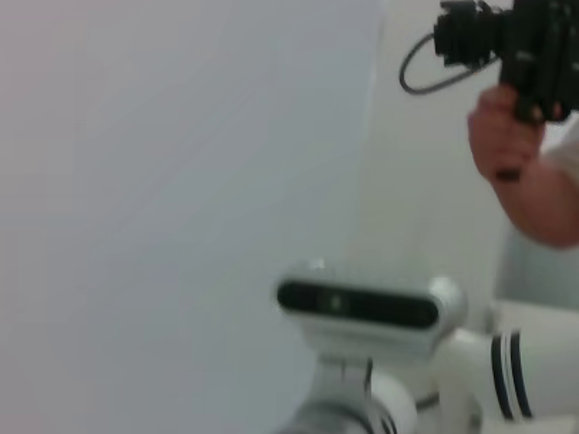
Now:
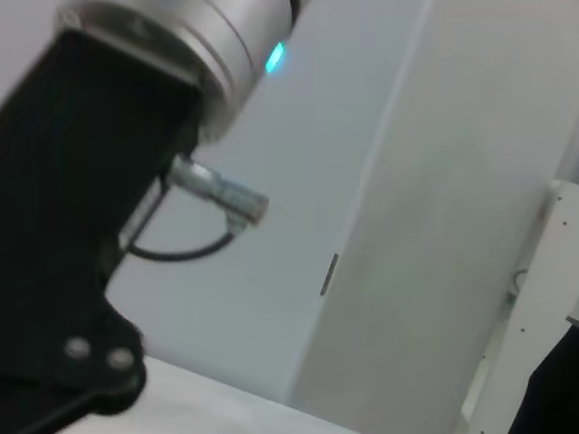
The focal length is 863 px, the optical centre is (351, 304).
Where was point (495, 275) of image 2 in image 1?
[456, 404]
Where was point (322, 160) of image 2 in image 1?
[278, 370]
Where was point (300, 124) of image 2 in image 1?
[251, 340]
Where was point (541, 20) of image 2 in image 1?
[447, 158]
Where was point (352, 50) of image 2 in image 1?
[288, 260]
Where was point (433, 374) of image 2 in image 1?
out of view
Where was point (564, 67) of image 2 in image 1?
[478, 196]
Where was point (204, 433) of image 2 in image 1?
out of view
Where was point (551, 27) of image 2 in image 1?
[458, 162]
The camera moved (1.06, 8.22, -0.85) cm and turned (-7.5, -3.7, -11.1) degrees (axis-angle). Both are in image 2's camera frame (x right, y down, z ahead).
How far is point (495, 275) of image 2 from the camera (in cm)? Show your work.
In image 1: (456, 404)
Lens distortion: small
Without the rotation = (456, 404) rotated by (7.5, 3.7, 11.1) degrees = (501, 315)
Shift in y = 315 − 275 = 40 px
Pixels from centre = 315 − 304 = 11 px
Depth = (focal length × move down − pixels from centre × move ahead) / shift = (863 × 8.22 − 11 × (-0.85)) / 40 = (7093.86 − (-9.35)) / 40 = 7103.21 / 40 = 177.6 cm
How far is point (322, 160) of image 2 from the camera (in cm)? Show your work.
In image 1: (278, 370)
Lens distortion: small
Without the rotation = (278, 370) rotated by (7.5, 3.7, 11.1) degrees = (333, 248)
Shift in y = 248 − 160 = 88 px
Pixels from centre = 248 − 304 = -56 px
Depth = (focal length × move down − pixels from centre × move ahead) / shift = (863 × 8.22 − (-56) × (-0.85)) / 88 = (7093.86 − 47.6) / 88 = 7046.26 / 88 = 80.1 cm
